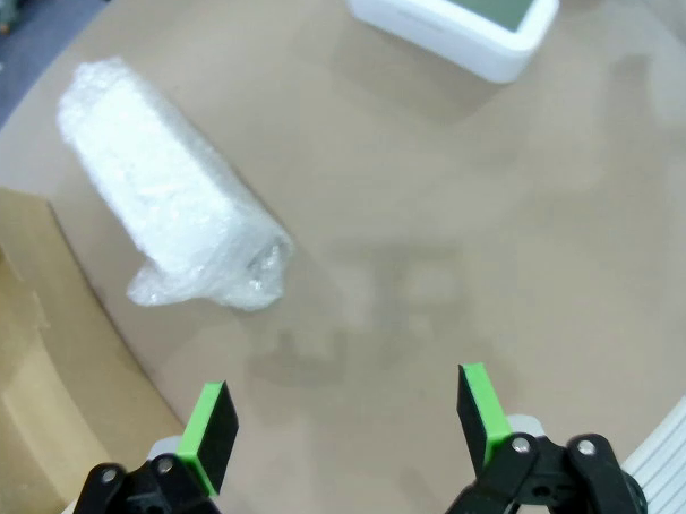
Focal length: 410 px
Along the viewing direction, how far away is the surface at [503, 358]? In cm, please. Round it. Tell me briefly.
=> 24 centimetres.
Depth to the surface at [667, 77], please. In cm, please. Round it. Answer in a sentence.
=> It's roughly 23 centimetres from the lens.
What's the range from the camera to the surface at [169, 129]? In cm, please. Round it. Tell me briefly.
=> Somewhere near 20 centimetres.
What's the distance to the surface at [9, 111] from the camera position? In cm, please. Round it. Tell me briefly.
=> About 146 centimetres.
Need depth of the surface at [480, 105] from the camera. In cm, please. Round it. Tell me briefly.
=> About 25 centimetres from the camera.
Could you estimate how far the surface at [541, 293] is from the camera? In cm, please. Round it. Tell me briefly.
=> Maybe 24 centimetres.
